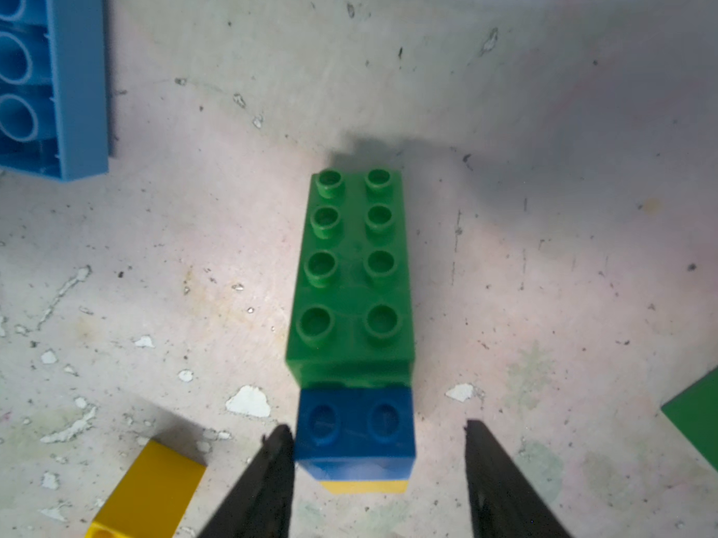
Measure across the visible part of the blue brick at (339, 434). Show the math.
True size ≈ 2.7 cm
Opposite edges: (296, 435), (413, 433)
Size in pixels = √((413 - 296)² + (435 - 433)²) = 117 px
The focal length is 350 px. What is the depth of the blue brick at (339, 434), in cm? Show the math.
Distance = focal length × true size / size in pixels = 350 × 2.7 / 117 = 8.1 cm
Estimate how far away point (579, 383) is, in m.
0.16
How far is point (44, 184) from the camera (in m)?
0.14
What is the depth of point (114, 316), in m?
0.16
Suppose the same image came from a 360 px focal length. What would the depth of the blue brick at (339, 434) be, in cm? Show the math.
Distance = focal length × true size / size in pixels = 360 × 2.7 / 117 = 8.3 cm
